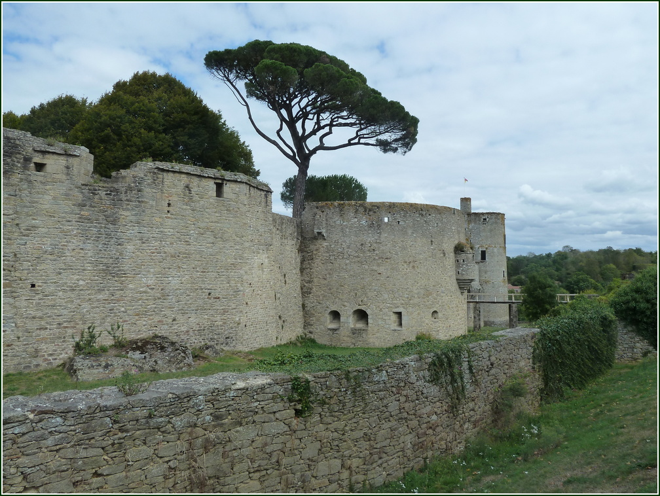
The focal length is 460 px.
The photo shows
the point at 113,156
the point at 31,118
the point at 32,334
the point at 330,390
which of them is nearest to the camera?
the point at 330,390

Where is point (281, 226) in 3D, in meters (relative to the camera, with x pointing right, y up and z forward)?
(-2.01, 0.89, 19.06)

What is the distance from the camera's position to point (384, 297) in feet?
66.6

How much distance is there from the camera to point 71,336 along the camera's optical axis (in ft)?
37.8

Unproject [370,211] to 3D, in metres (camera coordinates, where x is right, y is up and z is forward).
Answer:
(1.85, 1.68, 20.64)

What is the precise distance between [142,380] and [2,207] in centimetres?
661

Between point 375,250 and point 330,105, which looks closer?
point 375,250

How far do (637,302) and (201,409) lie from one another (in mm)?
14644

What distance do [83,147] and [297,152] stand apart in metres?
14.8

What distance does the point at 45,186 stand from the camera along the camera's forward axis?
447 inches

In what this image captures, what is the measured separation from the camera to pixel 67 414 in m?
5.00

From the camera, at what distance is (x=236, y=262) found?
1516 cm

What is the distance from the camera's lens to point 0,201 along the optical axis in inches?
420

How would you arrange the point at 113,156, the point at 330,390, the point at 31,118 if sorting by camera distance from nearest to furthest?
the point at 330,390
the point at 113,156
the point at 31,118

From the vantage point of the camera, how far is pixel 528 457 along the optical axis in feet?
25.3

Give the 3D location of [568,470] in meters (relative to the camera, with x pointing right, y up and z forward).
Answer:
(3.52, -3.29, 6.71)

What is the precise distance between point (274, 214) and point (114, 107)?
8385 millimetres

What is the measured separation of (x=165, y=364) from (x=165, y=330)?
165cm

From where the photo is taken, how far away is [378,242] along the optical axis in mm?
20406

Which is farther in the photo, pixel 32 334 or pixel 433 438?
pixel 32 334

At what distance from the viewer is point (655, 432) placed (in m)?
7.00

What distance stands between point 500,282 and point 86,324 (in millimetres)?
27555

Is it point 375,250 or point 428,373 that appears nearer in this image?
point 428,373
